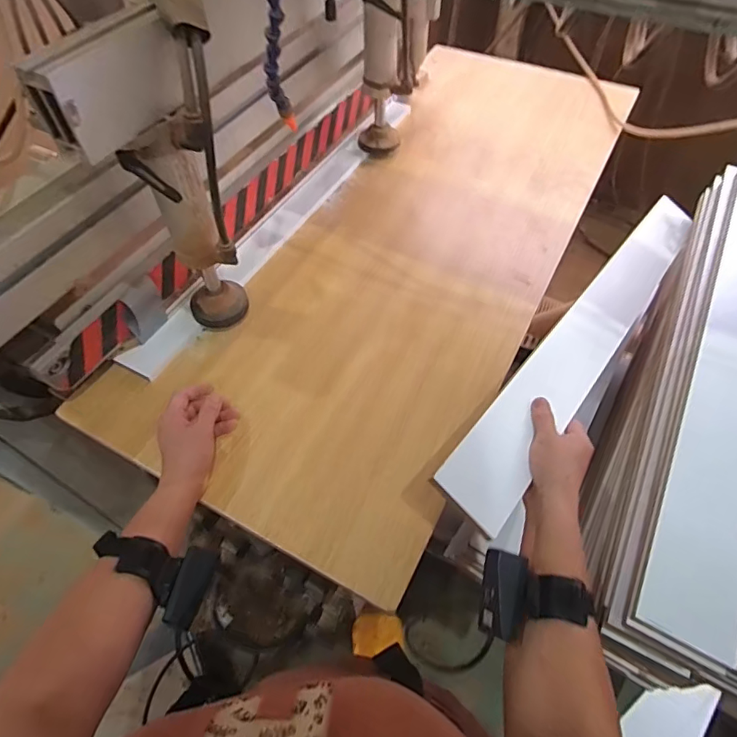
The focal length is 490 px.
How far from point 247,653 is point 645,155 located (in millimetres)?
2251

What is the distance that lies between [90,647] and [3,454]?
0.697 m

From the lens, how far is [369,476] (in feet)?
1.866

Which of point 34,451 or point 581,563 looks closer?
point 581,563

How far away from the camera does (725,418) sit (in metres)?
0.566

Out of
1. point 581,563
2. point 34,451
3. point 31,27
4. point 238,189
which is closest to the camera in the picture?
point 581,563

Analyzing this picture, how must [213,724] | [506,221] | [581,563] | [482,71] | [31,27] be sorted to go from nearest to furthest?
[213,724], [581,563], [31,27], [506,221], [482,71]

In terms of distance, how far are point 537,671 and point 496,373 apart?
342mm

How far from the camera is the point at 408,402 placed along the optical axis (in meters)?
0.624

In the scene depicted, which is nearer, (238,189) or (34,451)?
(238,189)

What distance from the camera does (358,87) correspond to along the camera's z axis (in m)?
0.908

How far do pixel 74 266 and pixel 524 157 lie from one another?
30.52 inches

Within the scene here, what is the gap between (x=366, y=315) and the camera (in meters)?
0.715

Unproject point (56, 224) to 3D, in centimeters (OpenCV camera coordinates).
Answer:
(-32.0, -14.8, 50.5)

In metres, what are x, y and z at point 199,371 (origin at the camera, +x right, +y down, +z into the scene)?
(-0.227, 0.005, 0.657)

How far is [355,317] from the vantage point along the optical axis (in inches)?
28.05

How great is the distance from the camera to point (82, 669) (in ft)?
1.255

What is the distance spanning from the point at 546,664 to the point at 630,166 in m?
2.138

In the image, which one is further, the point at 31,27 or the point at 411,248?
the point at 411,248

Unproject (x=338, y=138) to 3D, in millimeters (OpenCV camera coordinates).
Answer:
(-55, -427, 910)

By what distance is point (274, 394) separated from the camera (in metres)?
0.633

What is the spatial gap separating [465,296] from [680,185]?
1.765 metres

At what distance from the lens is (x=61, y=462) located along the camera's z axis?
40.11 inches
